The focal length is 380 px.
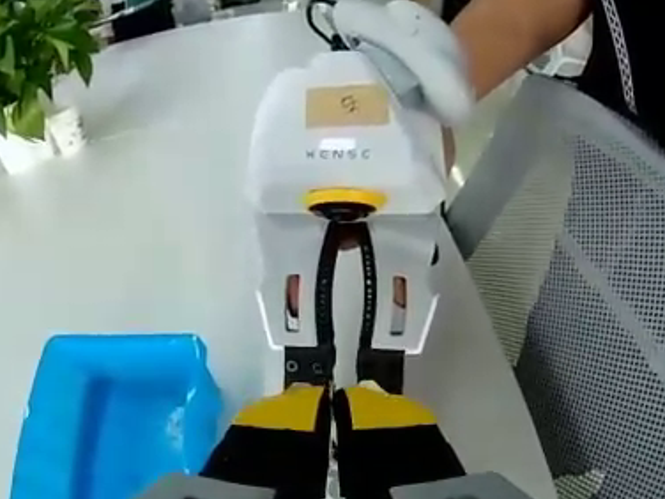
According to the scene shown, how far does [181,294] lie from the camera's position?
293mm

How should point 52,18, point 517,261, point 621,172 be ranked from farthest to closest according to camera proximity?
point 52,18 → point 517,261 → point 621,172

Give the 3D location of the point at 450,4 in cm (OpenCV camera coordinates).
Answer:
(151.0, -306.8, 381.5)

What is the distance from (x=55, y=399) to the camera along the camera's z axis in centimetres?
18.2

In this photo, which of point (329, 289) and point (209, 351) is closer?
point (329, 289)

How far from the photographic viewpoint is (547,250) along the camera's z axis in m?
0.28

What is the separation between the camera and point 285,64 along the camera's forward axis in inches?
29.15

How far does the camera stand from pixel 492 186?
0.32 meters

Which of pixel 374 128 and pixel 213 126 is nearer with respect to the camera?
pixel 374 128

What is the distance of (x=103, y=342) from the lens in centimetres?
20.0

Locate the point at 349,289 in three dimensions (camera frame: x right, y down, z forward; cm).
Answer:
(1.3, 3.2, 29.5)

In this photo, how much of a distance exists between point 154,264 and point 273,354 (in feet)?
0.49

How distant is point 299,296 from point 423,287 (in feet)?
0.18

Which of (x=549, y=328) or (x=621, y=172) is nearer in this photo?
(x=621, y=172)

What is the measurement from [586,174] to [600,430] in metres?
0.19

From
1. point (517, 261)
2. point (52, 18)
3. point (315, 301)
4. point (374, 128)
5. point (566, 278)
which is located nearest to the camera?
point (374, 128)

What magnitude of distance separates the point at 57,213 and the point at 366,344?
0.44m

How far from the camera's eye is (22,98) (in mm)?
365

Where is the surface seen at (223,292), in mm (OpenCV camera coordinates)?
(-88, 36, 295)

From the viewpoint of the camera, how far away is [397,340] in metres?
0.16

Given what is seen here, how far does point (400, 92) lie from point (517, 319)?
258 millimetres

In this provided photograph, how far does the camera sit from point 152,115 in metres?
0.58

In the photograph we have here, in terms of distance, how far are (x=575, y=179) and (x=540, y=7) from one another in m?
0.14
